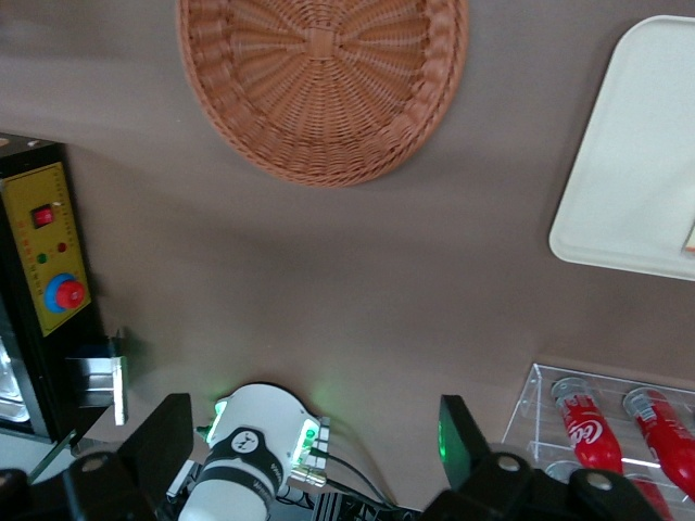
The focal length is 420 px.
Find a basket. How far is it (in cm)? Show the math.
Pixel: (324, 75)
Edge pixels: (196, 93), (454, 93)
Apparent span = 454 - 196 = 258 px
Real span ≈ 27.7 cm
Distance from the camera = focal length × real span / apparent span = 420 × 27.7 / 258 = 45.1 cm
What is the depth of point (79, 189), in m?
0.598
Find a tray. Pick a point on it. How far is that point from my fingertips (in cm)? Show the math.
Where the fingertips would meet: at (319, 401), depth ≈ 16.3 cm
Tray: at (631, 173), depth ≈ 47.0 cm
Forward = object depth - fingertip depth = 47.0 - 16.3 = 30.7 cm
Right of the fingertips ≈ 32.8 cm
Down from the fingertips ≈ -15.7 cm
Distance = √(forward² + right² + down²) = √(30.7² + 32.8² + (-15.7)²) = 47.6 cm
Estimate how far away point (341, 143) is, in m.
0.497
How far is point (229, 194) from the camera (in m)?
0.565
